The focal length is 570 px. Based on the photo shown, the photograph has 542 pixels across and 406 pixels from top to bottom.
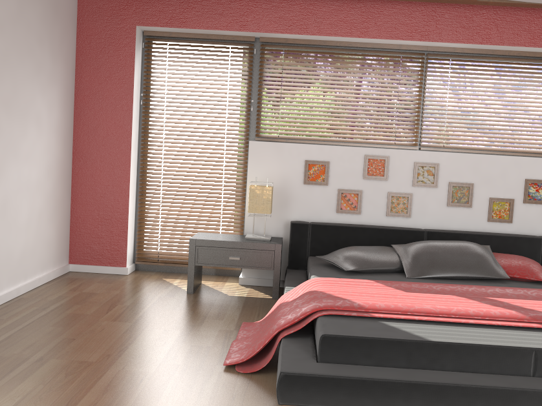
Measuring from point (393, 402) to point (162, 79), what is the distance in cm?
363

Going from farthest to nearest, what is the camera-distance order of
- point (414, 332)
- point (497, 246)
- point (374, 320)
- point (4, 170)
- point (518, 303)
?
point (497, 246) > point (4, 170) > point (518, 303) > point (374, 320) > point (414, 332)

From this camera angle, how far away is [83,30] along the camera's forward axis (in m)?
4.81

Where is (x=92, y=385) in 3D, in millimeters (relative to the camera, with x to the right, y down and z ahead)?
(-794, 813, 2562)

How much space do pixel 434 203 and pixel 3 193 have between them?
322cm

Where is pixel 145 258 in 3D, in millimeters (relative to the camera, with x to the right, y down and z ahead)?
(-1112, 494, 5115)

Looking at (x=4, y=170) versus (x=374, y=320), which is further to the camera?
(x=4, y=170)

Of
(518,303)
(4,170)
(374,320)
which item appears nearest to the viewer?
(374,320)

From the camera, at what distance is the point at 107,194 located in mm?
4897

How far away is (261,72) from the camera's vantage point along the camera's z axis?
4.99m

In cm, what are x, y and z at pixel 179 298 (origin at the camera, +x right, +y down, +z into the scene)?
(-67, 70, 421)

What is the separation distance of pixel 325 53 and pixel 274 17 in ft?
1.76

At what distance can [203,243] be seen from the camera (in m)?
4.34

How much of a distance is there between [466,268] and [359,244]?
3.03 feet

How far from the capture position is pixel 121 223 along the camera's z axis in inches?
193

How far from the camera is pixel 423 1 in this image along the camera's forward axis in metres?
4.47

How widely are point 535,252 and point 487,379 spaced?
96.8 inches

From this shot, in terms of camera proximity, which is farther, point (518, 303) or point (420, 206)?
point (420, 206)

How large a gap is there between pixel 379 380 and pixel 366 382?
0.17 feet

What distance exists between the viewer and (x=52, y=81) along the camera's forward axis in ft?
14.4

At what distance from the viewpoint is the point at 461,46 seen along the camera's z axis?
4808mm

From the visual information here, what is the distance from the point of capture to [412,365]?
8.08 feet

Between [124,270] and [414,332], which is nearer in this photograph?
[414,332]
